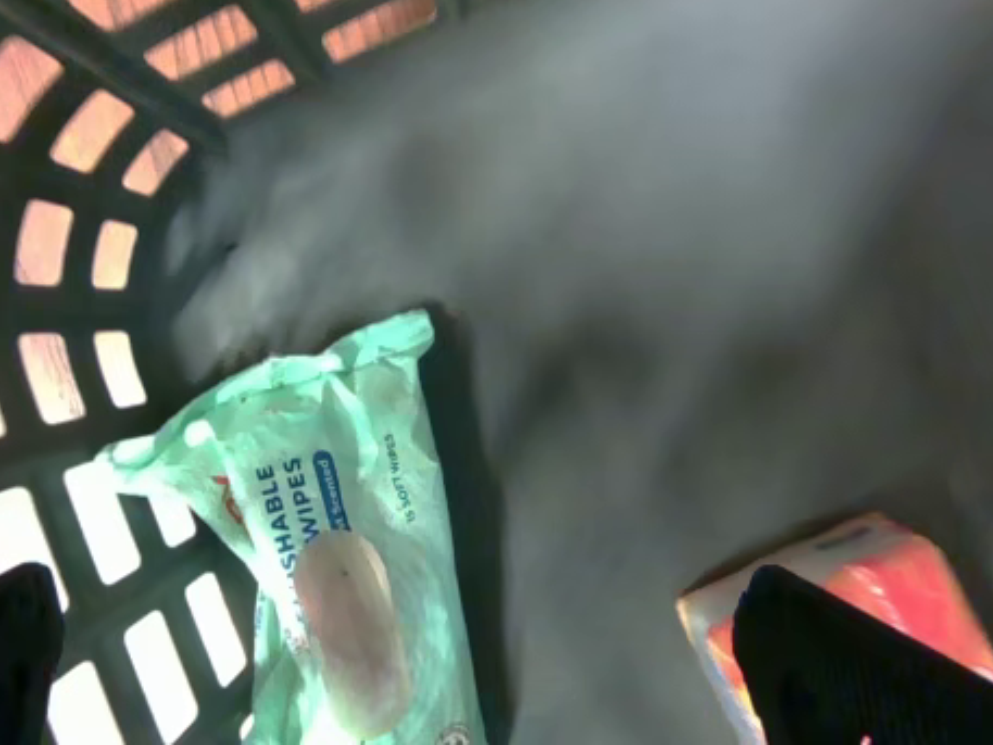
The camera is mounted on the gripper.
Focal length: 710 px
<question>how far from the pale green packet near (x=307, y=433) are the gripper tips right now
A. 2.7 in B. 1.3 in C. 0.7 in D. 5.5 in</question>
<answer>A</answer>
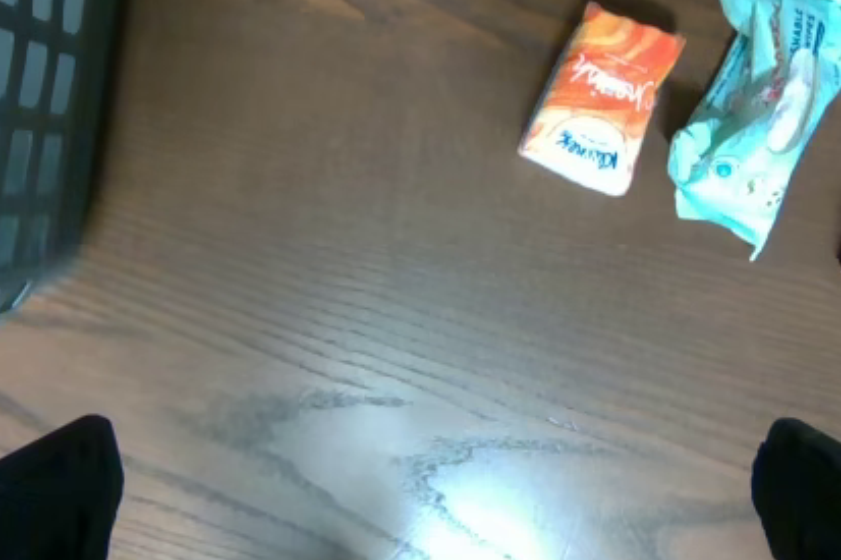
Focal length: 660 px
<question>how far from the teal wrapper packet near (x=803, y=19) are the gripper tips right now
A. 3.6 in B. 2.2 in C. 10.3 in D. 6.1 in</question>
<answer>C</answer>
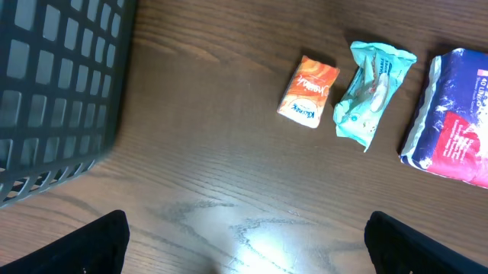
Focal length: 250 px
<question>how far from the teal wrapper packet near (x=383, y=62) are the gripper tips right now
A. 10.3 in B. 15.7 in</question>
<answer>A</answer>
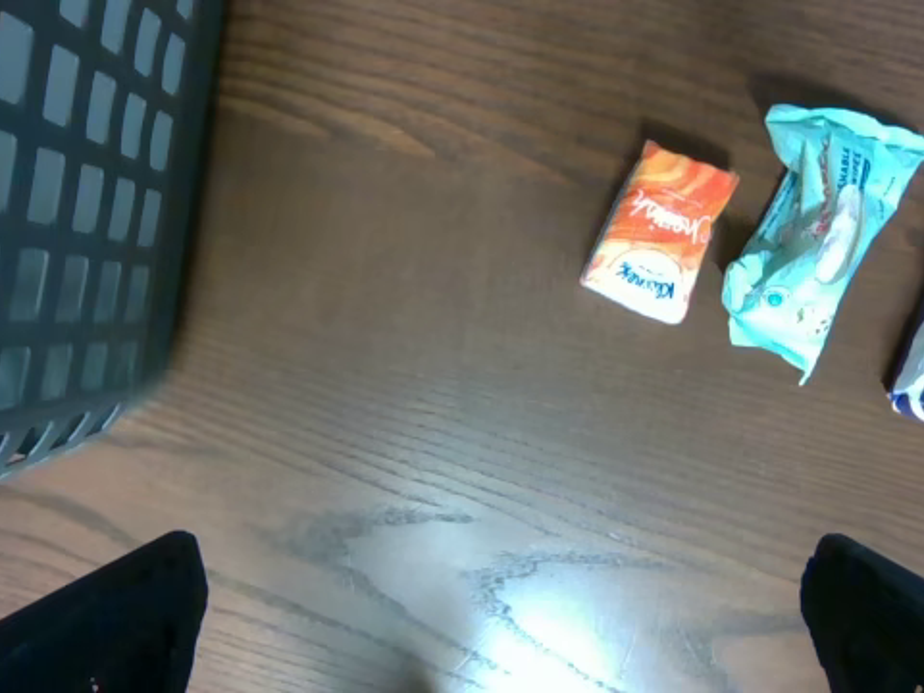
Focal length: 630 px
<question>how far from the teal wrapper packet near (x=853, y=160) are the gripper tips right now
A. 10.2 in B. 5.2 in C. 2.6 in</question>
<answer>A</answer>
